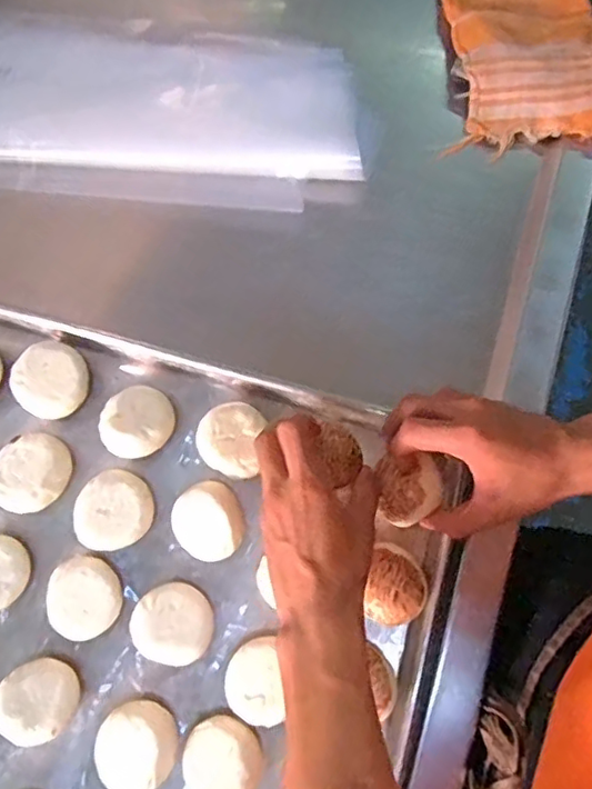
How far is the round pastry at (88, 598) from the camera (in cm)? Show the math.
Edges: (83, 554), (83, 642)
Physical span ~ 6.5 cm
Apparent span = 642 - 554 = 88 px
Focal length ~ 630 px
Distance = focal length * physical span / apparent span = 630 * 6.5 / 88 = 46.5 cm
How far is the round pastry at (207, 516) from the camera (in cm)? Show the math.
Edges: (209, 480), (209, 563)
Physical span ~ 6.3 cm
Apparent span = 563 - 480 = 83 px
Distance = focal length * physical span / apparent span = 630 * 6.3 / 83 = 47.8 cm
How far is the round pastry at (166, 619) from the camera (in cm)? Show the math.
Edges: (128, 626), (214, 625)
Physical span ~ 6.3 cm
Apparent span = sqrt((214 - 128)**2 + (626 - 625)**2) = 86 px
Distance = focal length * physical span / apparent span = 630 * 6.3 / 86 = 46.2 cm
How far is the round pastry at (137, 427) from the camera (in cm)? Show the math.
Edges: (98, 422), (176, 422)
Physical span ~ 6.1 cm
Apparent span = 176 - 98 = 78 px
Distance = focal length * physical span / apparent span = 630 * 6.1 / 78 = 49.3 cm
